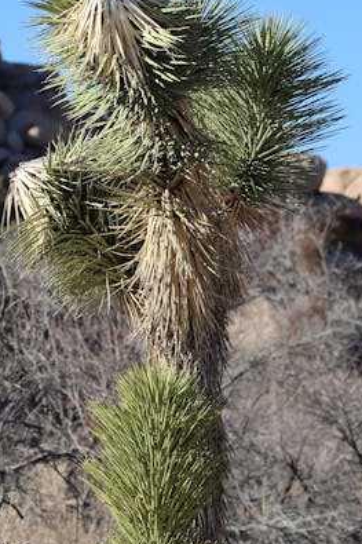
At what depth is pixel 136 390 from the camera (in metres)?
5.77

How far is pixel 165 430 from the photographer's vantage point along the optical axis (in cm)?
565

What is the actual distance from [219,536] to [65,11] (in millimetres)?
2857

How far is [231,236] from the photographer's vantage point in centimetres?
679

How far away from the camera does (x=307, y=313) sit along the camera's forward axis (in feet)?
57.2

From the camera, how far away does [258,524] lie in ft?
36.1

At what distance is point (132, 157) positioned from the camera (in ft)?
21.0

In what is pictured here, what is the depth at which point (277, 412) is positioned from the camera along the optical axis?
41.0ft

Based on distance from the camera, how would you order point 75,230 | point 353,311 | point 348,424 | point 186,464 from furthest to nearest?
point 353,311 > point 348,424 > point 75,230 > point 186,464

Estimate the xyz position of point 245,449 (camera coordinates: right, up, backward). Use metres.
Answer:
(0.62, -1.72, -11.69)

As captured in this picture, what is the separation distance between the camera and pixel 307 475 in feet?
38.6

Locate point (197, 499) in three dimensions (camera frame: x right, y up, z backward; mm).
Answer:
(78, -1076, -5724)

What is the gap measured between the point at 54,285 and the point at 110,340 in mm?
5404

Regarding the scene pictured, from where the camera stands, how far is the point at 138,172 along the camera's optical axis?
20.9ft

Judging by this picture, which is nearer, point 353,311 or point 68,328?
point 68,328

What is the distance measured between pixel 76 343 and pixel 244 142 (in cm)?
600

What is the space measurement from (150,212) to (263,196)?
85cm

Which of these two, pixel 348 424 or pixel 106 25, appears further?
pixel 348 424

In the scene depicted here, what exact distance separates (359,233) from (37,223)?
2026cm

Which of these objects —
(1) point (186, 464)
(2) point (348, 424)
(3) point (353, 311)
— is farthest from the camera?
(3) point (353, 311)

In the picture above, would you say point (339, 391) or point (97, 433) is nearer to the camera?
point (97, 433)

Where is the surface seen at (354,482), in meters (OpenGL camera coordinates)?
(1.70, -2.06, -11.89)

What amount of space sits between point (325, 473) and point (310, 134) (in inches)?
216
